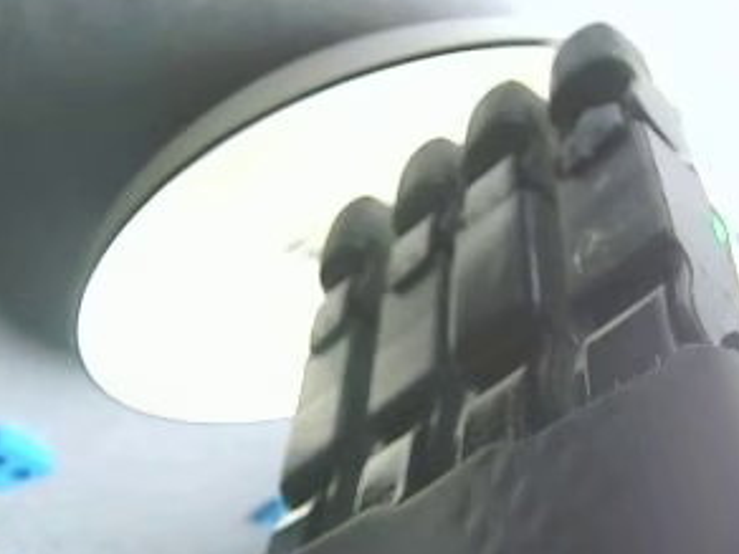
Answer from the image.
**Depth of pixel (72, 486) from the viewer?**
38 cm

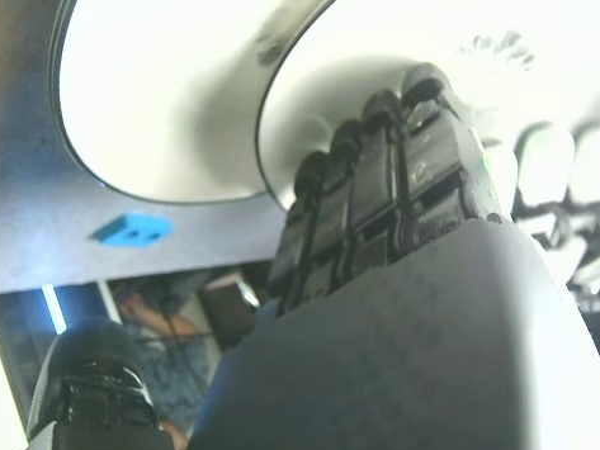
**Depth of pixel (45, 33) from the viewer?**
12 cm

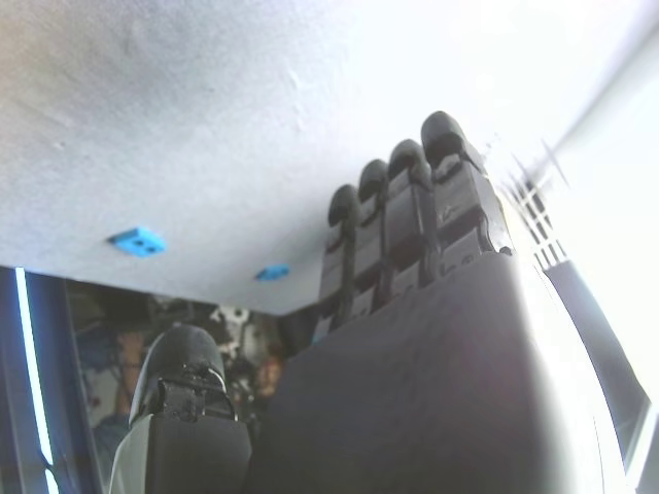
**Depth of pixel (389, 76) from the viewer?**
25 cm

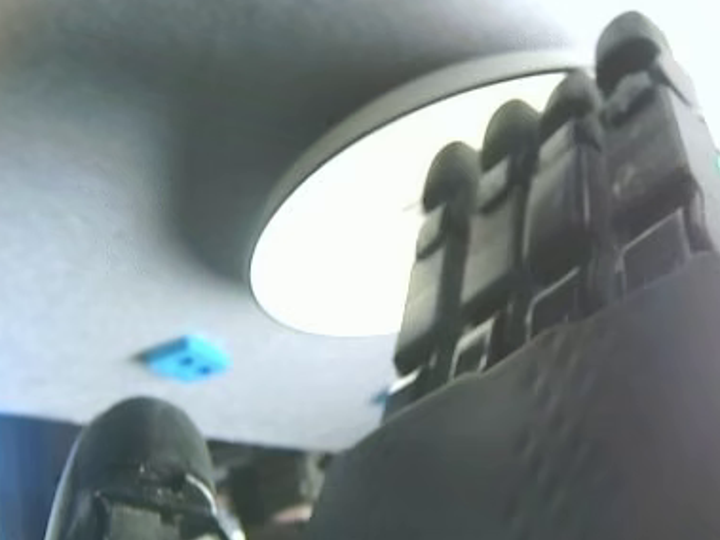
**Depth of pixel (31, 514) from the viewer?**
57 cm

